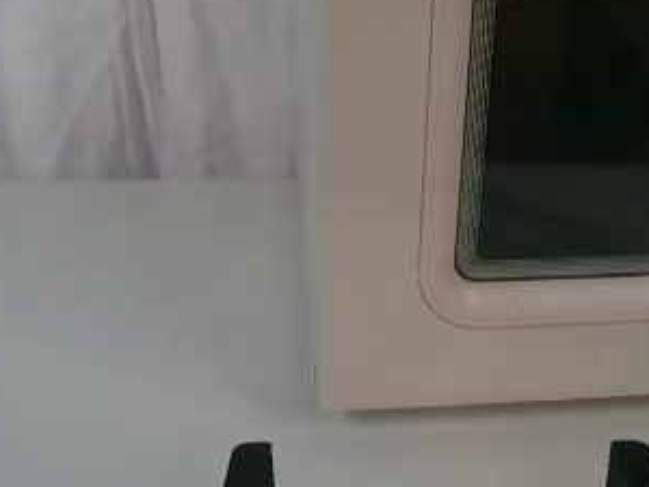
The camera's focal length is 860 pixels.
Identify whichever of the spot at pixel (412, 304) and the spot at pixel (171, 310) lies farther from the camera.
the spot at pixel (171, 310)
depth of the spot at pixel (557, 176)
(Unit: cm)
33.2 centimeters
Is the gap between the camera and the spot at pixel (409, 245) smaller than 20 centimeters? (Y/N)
N
